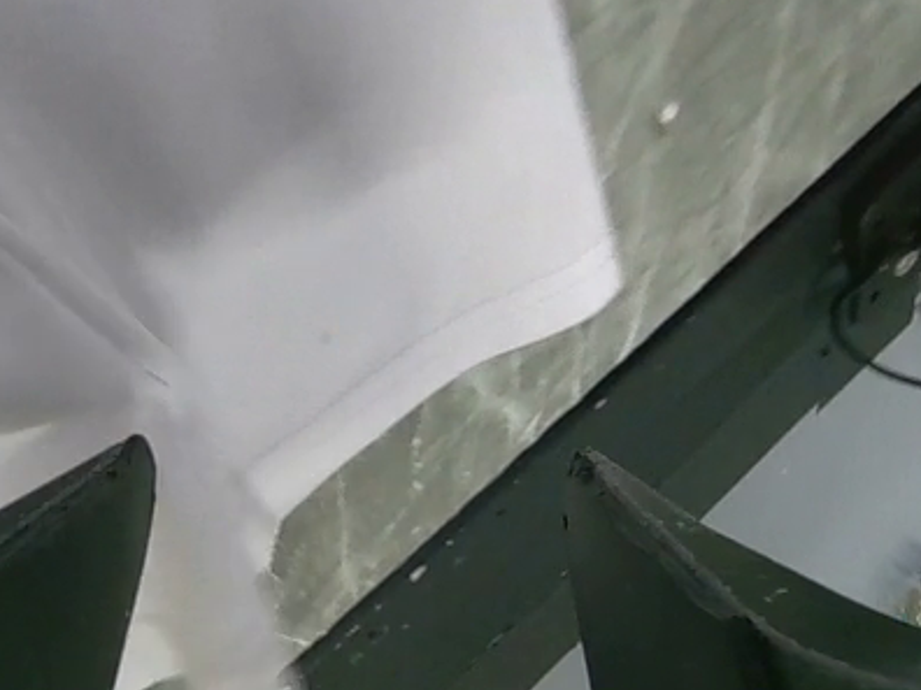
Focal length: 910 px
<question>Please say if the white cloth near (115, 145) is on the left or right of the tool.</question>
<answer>Left.</answer>
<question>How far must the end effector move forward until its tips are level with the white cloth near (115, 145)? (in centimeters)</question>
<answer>4.7 cm.</answer>
